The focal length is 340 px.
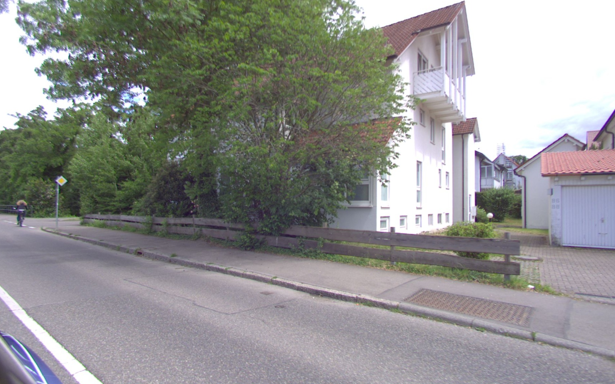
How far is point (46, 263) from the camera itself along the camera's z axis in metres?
8.14

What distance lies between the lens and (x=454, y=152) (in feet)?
82.8

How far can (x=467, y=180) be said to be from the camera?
81.0 ft

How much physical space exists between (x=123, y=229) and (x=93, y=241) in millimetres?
4333

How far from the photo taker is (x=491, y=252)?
6673 millimetres

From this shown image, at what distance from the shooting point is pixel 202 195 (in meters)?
12.4

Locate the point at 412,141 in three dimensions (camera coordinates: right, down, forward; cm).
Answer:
(508, -239, 1647)

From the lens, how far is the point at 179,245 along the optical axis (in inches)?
442

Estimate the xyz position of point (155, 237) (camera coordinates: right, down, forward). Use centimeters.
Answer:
(-624, 183, 1367)

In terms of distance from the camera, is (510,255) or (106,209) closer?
(510,255)

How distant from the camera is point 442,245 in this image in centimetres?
679

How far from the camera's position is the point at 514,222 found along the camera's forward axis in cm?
3036

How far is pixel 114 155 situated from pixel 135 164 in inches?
68.6

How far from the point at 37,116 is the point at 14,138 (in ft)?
21.0

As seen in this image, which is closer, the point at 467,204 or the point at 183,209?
the point at 183,209

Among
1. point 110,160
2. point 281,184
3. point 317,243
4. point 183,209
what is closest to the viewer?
point 317,243

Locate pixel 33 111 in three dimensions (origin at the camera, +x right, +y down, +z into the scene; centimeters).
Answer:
(-3989, -1135, 4815)

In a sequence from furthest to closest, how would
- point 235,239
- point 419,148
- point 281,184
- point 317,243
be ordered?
point 419,148 → point 235,239 → point 281,184 → point 317,243

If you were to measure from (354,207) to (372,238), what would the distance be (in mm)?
5499

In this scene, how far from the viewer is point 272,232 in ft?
32.2

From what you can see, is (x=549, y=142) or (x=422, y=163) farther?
(x=549, y=142)

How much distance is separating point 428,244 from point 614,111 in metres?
16.3

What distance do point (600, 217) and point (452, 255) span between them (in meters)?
6.20
